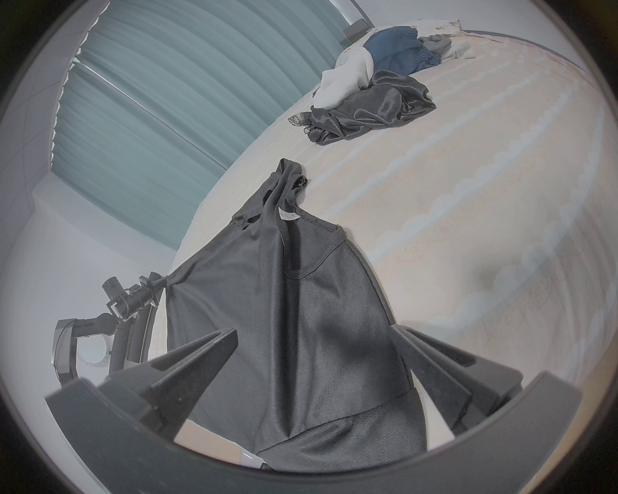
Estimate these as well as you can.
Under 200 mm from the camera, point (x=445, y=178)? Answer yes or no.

yes

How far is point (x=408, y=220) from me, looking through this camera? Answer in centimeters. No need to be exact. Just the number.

13

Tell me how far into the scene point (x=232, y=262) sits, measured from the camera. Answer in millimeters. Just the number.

288

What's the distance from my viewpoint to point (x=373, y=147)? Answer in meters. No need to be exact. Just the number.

0.20

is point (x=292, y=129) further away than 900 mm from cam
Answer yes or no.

no

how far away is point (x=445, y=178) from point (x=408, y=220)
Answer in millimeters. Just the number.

56

